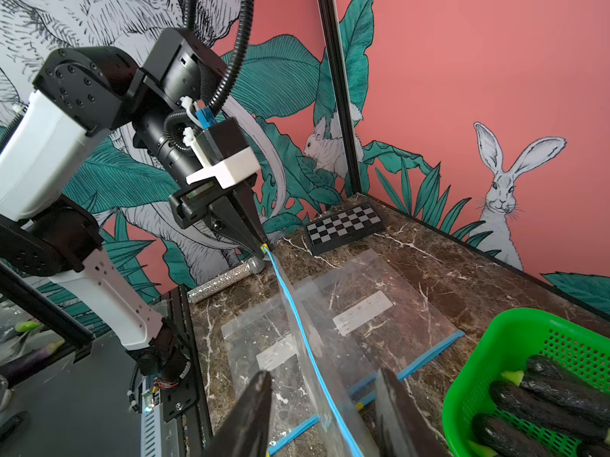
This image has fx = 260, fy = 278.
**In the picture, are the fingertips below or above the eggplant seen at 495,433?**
Above.

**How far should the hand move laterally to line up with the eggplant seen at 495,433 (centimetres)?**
24.5 cm to the right.

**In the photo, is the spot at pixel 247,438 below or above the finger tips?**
Below.

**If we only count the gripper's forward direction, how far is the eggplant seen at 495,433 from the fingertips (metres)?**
0.145 m.

